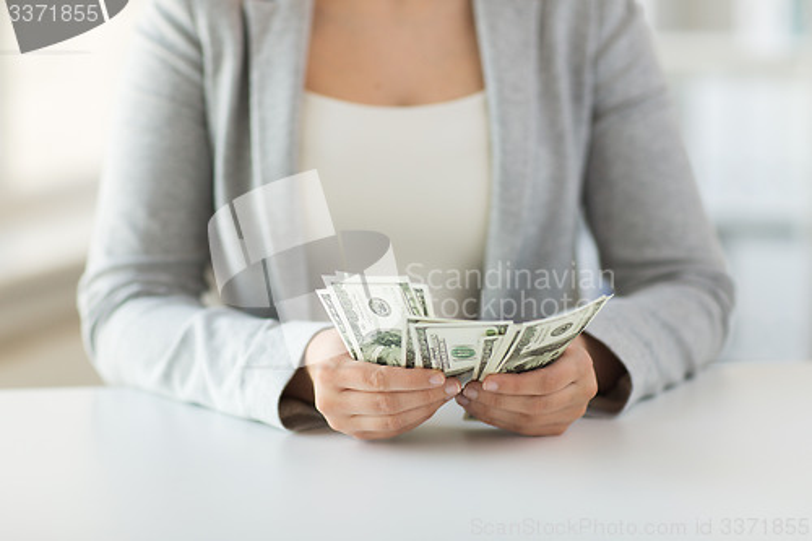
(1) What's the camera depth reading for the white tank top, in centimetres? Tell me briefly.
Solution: Approximately 125.7cm.
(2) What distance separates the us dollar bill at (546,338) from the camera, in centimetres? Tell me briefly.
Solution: It's roughly 110.7cm from the lens.
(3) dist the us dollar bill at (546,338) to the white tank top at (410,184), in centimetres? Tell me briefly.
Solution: That's roughly 22.3cm.
